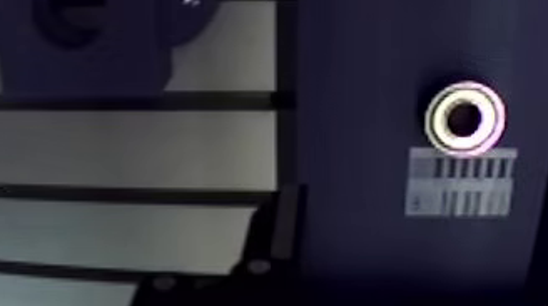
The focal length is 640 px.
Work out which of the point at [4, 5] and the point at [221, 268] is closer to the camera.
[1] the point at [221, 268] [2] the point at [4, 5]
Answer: 2
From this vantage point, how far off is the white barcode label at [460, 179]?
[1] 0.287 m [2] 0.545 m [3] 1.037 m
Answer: 1
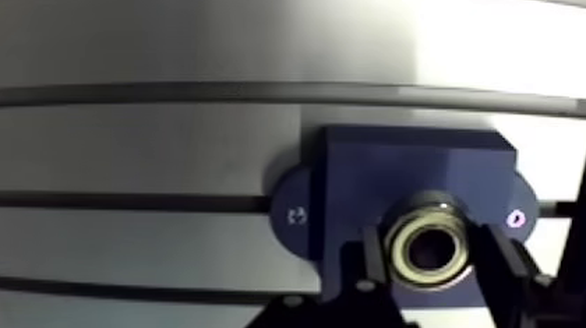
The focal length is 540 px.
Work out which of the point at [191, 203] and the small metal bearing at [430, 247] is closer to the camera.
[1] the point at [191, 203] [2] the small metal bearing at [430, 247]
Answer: 2
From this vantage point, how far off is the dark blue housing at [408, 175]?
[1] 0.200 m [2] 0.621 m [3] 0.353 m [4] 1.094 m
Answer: 1
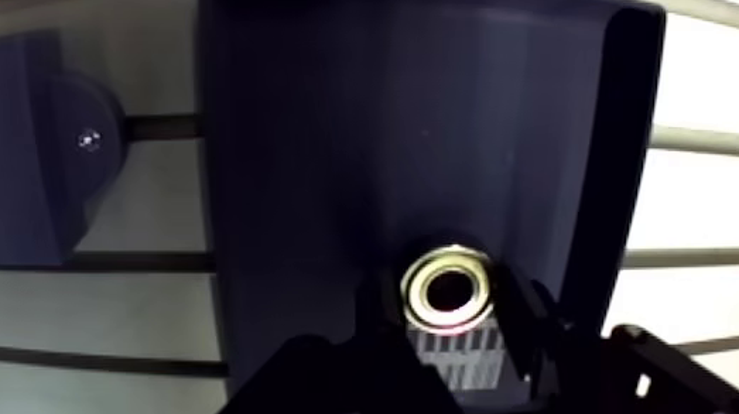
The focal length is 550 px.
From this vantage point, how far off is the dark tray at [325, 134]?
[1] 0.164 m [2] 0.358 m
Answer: 1
